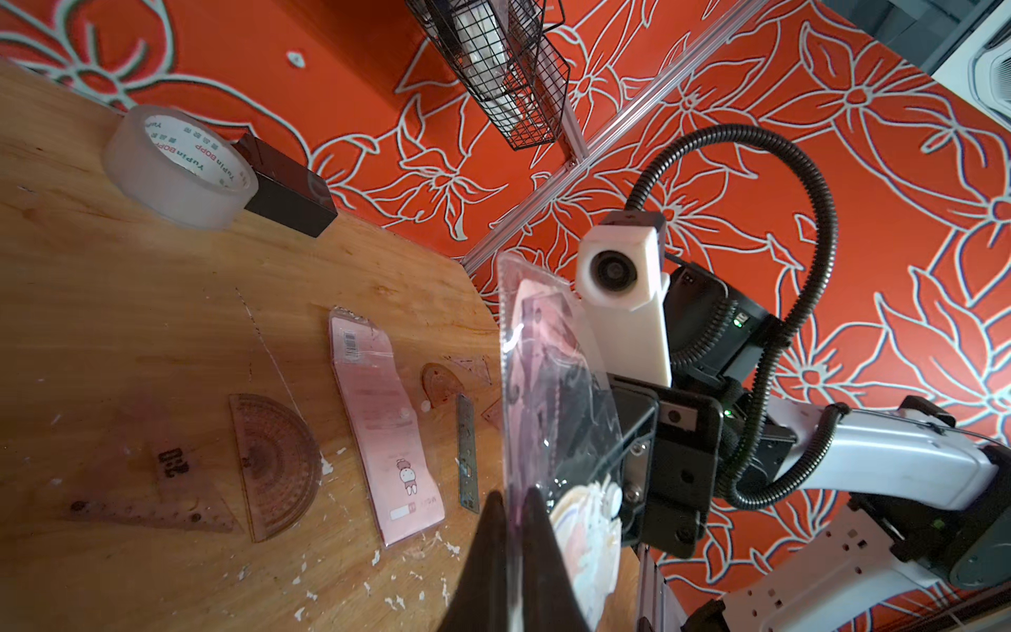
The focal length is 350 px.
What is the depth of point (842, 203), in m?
0.675
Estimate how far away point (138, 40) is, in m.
0.333
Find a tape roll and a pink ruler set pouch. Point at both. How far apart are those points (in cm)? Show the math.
Tape roll: at (170, 163), depth ≈ 28.7 cm
Pink ruler set pouch: at (377, 404), depth ≈ 36.6 cm
Difference in the image plane ≈ 24.7 cm
Depth difference = 36.6 - 28.7 = 7.9 cm
Total distance = sqrt(difference in the image plane^2 + depth difference^2) = sqrt(24.7^2 + 7.9^2) = 25.9 cm
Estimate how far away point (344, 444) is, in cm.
31.4
